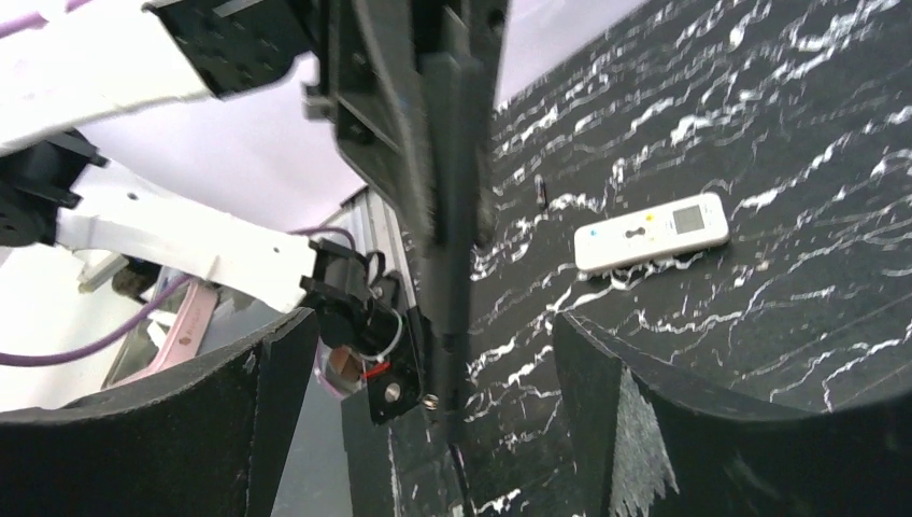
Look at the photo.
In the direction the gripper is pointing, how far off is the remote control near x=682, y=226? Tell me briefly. 7.9 inches or so.
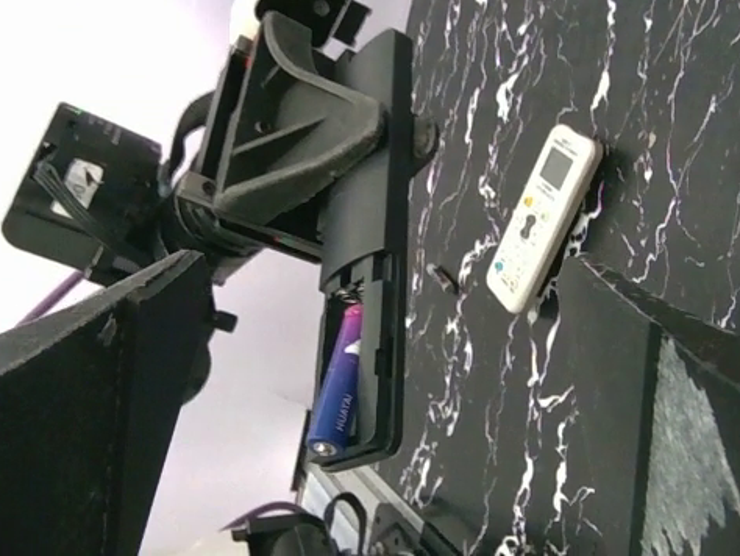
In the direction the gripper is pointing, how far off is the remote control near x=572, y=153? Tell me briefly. 8.8 inches or so.
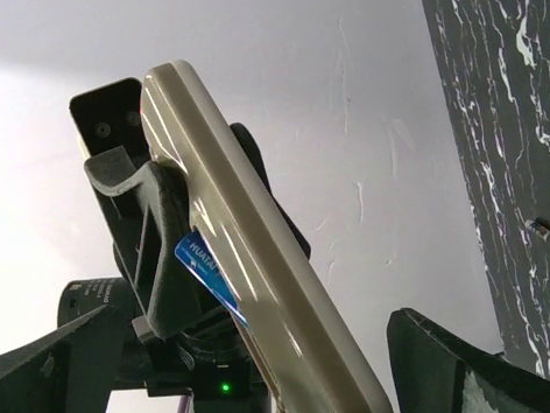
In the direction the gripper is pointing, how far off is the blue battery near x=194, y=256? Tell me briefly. 0.5 inches or so.
